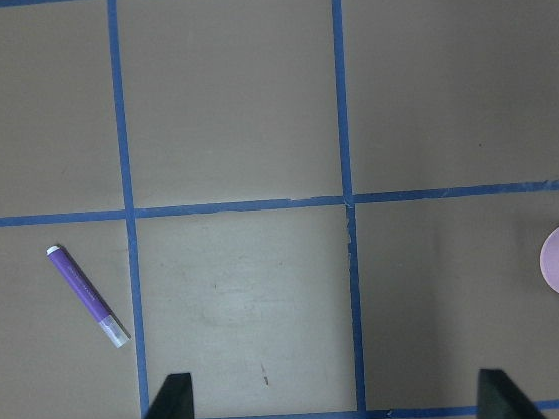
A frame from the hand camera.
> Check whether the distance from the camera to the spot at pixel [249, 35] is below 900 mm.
Yes
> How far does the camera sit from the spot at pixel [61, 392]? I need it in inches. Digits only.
21.1
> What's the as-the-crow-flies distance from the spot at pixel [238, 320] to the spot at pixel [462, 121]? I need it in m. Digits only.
0.324
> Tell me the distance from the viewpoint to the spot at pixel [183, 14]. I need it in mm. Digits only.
506
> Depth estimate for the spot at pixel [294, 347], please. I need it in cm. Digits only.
51.3
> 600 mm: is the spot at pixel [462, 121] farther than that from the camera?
No
